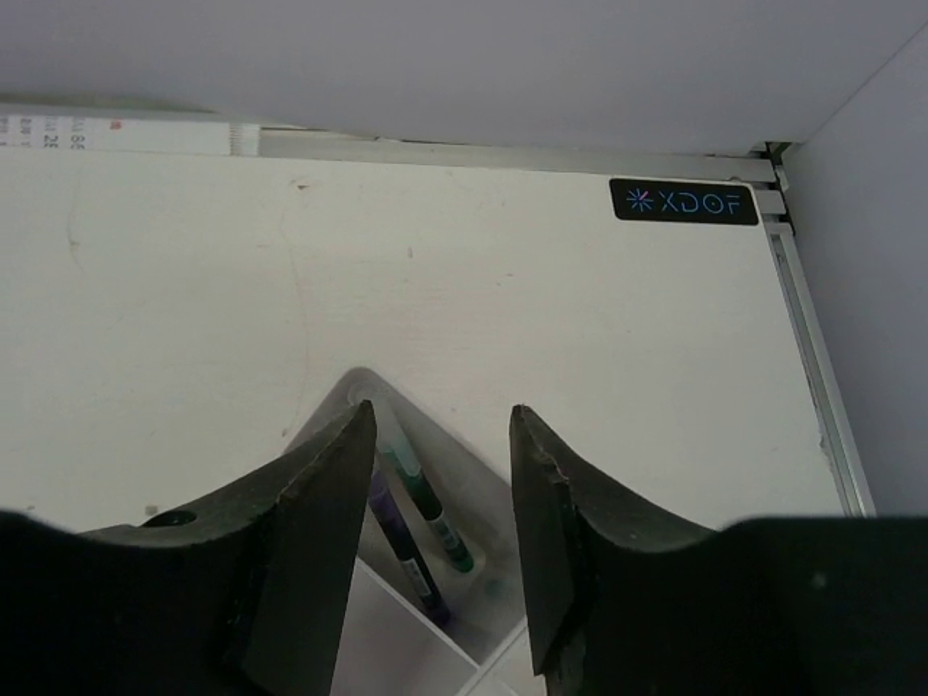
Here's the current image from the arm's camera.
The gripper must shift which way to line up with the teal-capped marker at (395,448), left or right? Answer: left
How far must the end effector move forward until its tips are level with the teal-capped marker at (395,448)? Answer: about 2.1 centimetres
